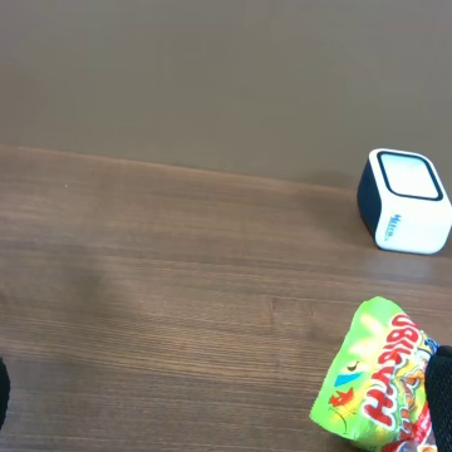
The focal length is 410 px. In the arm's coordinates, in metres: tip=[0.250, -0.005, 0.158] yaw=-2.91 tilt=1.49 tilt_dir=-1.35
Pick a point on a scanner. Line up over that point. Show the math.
Scanner: pixel (407, 200)
Where the gripper would land: below the picture
Gap right in the picture ~ 0.236 m
Gap up in the picture ~ 0.359 m
Picture right, in the arm's axes = (cos(yaw), sin(yaw)) = (cos(-2.91), sin(-2.91)) = (-0.973, -0.230)
Picture up, in the arm's axes = (-sin(yaw), cos(yaw)) = (0.230, -0.973)
Move = gap right * picture right + gap up * picture up = 0.236 * (-0.973, -0.230) + 0.359 * (0.230, -0.973) = (-0.147, -0.404) m
New position = tip + move = (0.250, -0.005) + (-0.147, -0.404) = (0.103, -0.409) m
Distance to move = sqrt((-0.147)**2 + (-0.404)**2) = 0.430 m
Already lined up (within 0.02 m)? 0.430 >= 0.02, so no
